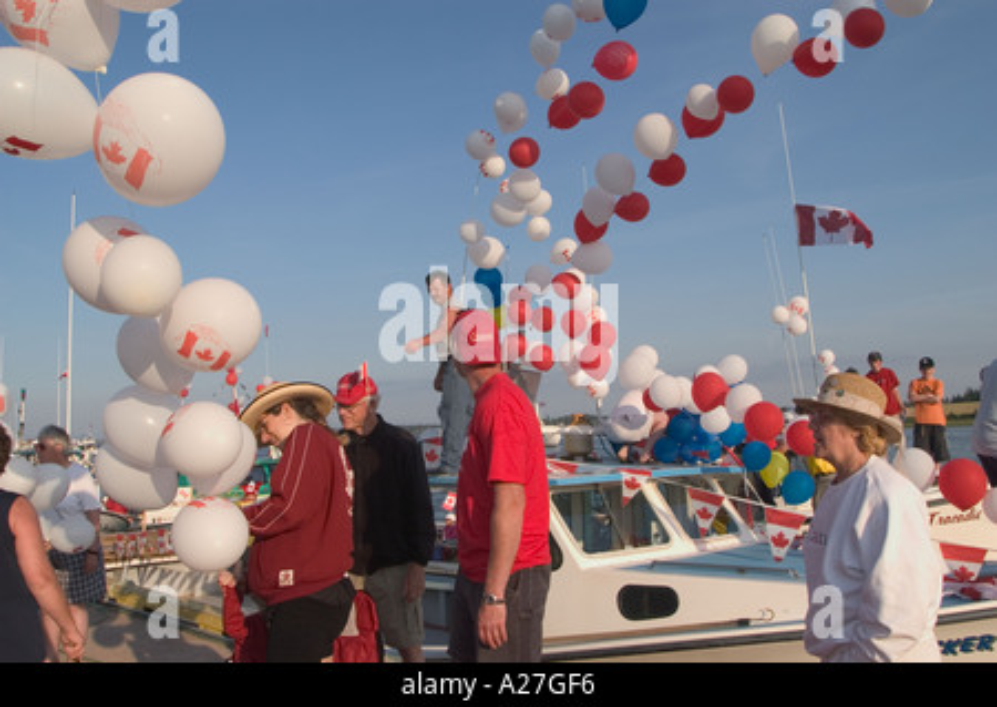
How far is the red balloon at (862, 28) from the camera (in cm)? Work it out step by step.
Edges: (843, 28), (885, 28)
Actual size ≈ 28.1 cm
Size in pixels = 885 − 843 = 42 px
Focal length ≈ 740 px
Distance from the camera = focal length × actual size / size in pixels = 740 × 28.1 / 42 = 495.1 cm
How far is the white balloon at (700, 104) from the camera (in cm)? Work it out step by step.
Edges: (702, 83), (702, 120)
Actual size ≈ 27.7 cm
Size in pixels = 120 − 83 = 37 px
Distance from the camera = focal length × actual size / size in pixels = 740 × 27.7 / 37 = 554.0 cm
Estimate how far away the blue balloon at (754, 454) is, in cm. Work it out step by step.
Edges: (756, 441), (756, 472)
Actual size ≈ 22.3 cm
Size in pixels = 472 − 441 = 31 px
Distance from the camera = focal length × actual size / size in pixels = 740 × 22.3 / 31 = 532.3 cm
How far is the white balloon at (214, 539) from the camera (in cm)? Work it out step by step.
Edges: (170, 535), (249, 535)
Actual size ≈ 30.5 cm
Size in pixels = 249 − 170 = 79 px
Distance from the camera = focal length × actual size / size in pixels = 740 × 30.5 / 79 = 285.7 cm
